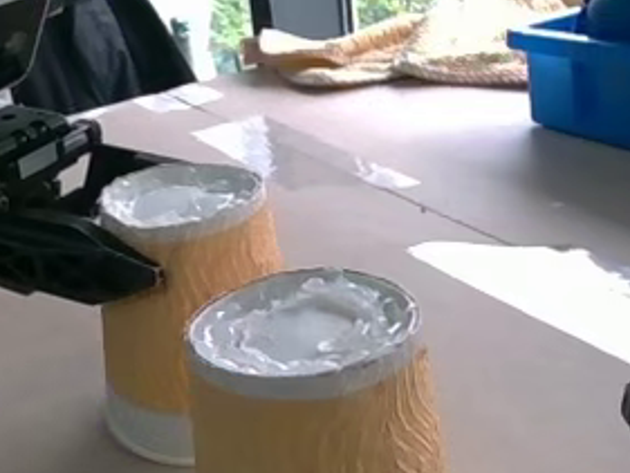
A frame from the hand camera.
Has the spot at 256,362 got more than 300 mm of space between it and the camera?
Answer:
No.
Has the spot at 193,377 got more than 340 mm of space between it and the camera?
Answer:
No.
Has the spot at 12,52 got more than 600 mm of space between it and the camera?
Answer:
No.
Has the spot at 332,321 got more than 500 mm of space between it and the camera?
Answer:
No.
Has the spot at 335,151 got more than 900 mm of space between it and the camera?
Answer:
No.
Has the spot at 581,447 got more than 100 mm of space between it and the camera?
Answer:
Yes.
